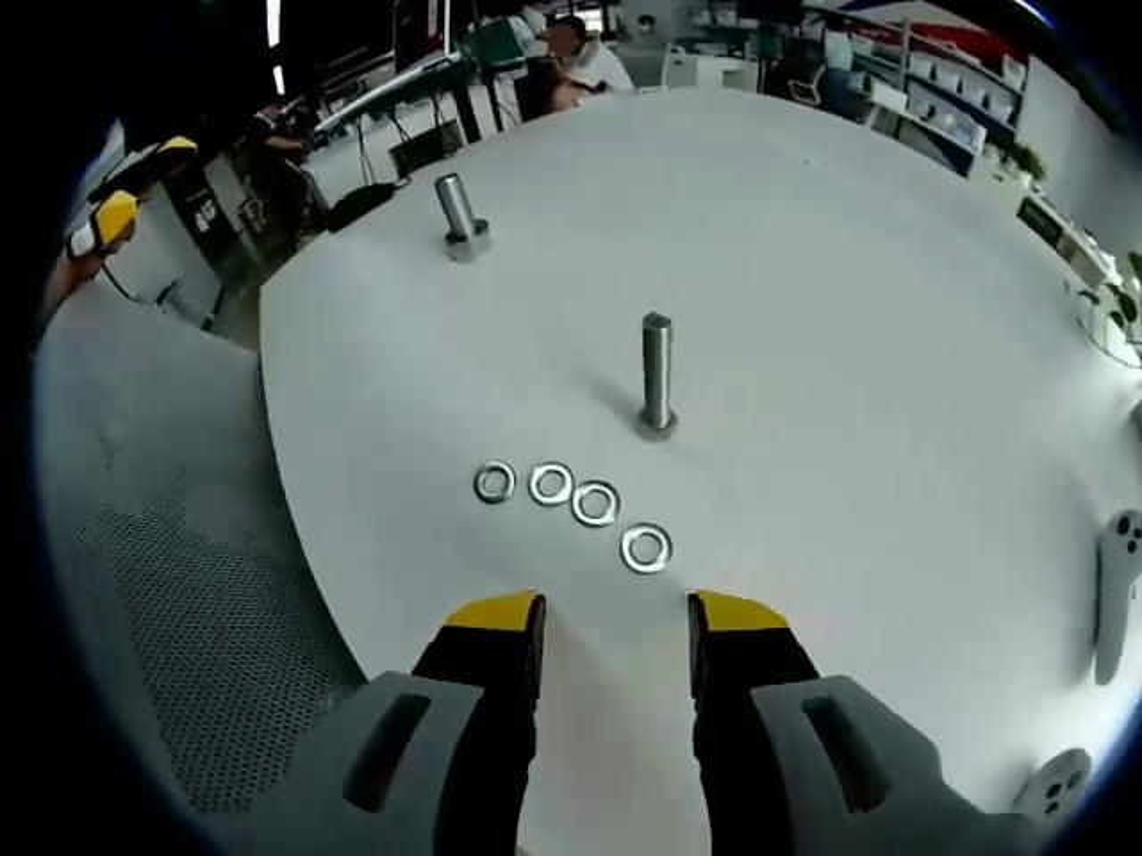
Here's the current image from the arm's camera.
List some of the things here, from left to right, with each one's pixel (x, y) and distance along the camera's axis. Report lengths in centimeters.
silver metal bolt: [468, 238], 23.7 cm
metal washer: [655, 532], 13.6 cm
silver metal bolt: [657, 421], 15.0 cm

